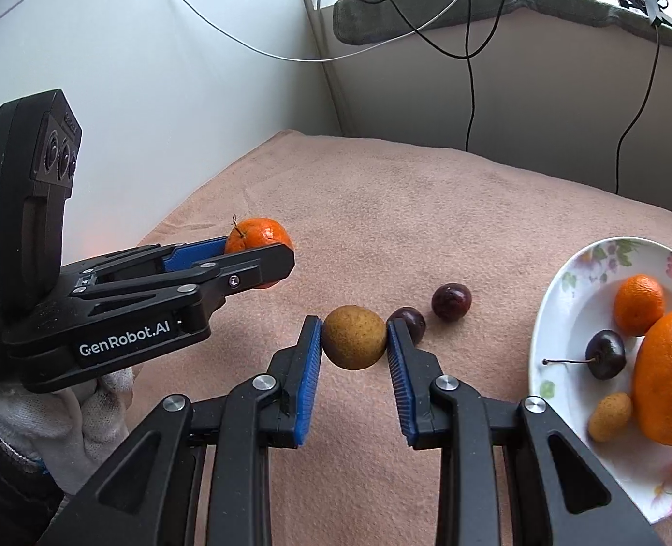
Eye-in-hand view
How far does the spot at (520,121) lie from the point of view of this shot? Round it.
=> 31 centimeters.
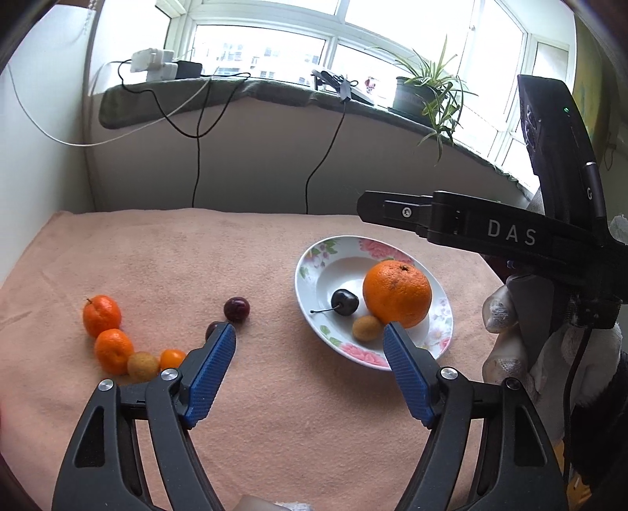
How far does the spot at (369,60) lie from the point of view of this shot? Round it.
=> 92 centimeters.
